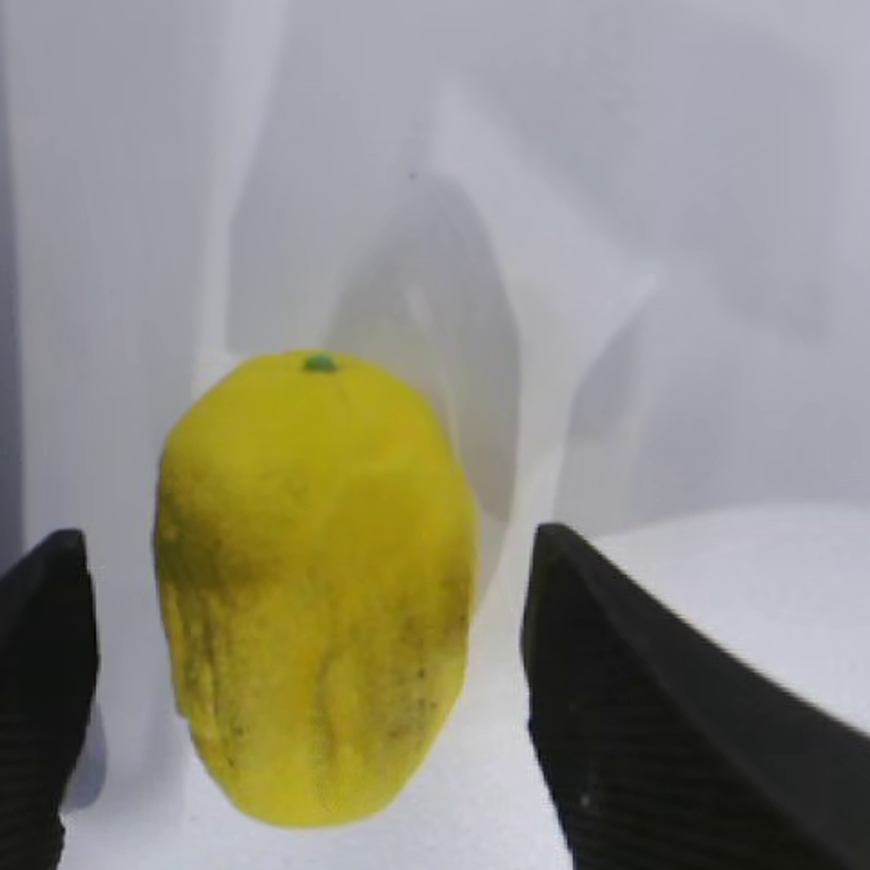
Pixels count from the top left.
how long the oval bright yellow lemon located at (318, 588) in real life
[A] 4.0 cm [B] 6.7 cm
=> B
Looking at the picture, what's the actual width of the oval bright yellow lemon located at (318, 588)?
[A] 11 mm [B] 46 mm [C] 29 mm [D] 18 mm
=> B
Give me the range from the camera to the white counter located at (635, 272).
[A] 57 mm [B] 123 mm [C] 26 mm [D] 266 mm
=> B
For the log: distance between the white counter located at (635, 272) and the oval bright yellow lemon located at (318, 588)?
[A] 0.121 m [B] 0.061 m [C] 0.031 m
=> B
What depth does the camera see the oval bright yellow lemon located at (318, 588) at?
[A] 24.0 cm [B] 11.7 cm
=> B
